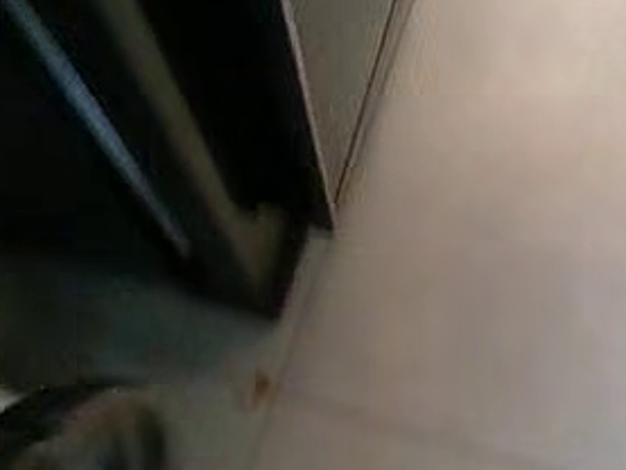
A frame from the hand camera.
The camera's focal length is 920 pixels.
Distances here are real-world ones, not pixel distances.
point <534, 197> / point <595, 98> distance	0.097 m.
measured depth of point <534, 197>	0.670 m.
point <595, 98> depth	0.695 m.
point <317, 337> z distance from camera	0.652 m.
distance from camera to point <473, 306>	0.646 m.
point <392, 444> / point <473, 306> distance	0.114 m.
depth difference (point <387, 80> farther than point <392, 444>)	0.096 m.
